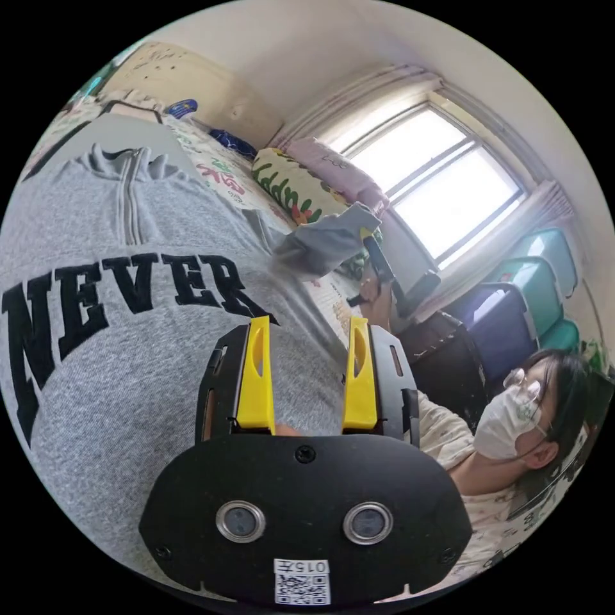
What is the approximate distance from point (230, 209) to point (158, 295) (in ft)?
1.450

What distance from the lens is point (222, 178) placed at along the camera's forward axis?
0.652m

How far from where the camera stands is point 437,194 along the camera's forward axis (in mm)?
1624

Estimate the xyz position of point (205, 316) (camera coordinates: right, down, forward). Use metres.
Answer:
(-0.161, 0.003, 0.245)

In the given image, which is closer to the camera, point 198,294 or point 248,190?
point 198,294

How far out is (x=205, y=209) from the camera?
394 mm

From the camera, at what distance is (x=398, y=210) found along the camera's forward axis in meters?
1.930

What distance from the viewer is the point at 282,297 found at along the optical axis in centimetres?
44.3

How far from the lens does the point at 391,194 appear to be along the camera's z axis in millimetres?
1907

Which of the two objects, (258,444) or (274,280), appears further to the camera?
(274,280)

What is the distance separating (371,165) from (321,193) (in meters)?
1.719

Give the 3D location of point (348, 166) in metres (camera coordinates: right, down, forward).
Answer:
(0.304, -1.227, 1.175)

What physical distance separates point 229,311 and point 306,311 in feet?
0.835

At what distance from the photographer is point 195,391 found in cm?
17.7

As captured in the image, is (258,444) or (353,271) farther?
(353,271)

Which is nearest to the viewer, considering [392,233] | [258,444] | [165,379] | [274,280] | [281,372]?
[258,444]

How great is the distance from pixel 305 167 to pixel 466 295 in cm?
182.3

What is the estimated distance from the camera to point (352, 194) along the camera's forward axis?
1.185m

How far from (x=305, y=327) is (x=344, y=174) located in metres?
1.389

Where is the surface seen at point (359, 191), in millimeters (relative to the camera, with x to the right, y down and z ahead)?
(369, -941, 1160)

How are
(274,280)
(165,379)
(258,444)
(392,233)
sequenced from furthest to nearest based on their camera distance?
1. (392,233)
2. (274,280)
3. (165,379)
4. (258,444)

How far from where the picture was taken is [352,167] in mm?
1171

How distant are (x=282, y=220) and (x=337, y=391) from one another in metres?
1.009
